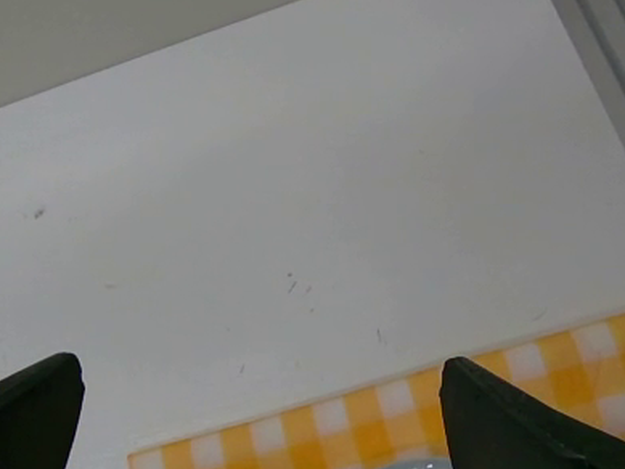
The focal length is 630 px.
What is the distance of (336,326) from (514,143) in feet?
0.712

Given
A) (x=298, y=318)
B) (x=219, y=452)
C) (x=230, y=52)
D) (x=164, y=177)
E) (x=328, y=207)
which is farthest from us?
(x=230, y=52)

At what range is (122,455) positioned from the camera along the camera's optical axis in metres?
0.501

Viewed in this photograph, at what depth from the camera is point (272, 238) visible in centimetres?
55.6

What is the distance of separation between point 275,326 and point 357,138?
0.186m

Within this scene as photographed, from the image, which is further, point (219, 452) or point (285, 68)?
point (285, 68)

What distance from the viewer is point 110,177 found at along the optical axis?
0.613m

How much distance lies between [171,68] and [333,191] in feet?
0.742

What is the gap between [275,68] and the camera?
0.626 metres

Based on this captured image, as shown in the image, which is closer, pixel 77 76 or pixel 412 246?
pixel 412 246

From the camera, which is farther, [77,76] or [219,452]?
[77,76]

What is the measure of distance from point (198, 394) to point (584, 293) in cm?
31.5

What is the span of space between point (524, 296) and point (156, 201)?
336 mm

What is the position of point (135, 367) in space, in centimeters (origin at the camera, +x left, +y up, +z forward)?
(15.3, -11.5, 53.1)

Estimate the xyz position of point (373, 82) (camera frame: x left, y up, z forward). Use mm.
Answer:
(-56, 139, 599)

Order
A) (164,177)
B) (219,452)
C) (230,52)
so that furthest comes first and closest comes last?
(230,52)
(164,177)
(219,452)

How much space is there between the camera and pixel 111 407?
0.520 metres

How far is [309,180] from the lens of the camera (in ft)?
1.874

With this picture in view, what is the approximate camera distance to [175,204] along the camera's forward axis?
58.7 centimetres

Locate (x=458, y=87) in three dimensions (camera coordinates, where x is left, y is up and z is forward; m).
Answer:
(-0.130, 0.130, 0.581)

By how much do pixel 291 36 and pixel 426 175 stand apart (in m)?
0.205

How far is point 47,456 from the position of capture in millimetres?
125

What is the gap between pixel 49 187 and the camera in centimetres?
62.2
